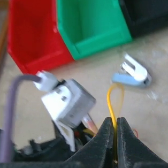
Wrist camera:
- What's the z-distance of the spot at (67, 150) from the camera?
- 28.3 centimetres
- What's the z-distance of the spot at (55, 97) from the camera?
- 25.9 centimetres
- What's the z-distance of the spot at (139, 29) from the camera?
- 40.1 centimetres
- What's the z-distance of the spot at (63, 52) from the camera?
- 46.1 centimetres
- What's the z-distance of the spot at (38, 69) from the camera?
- 50.0 centimetres
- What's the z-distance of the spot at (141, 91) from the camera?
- 40.2 centimetres
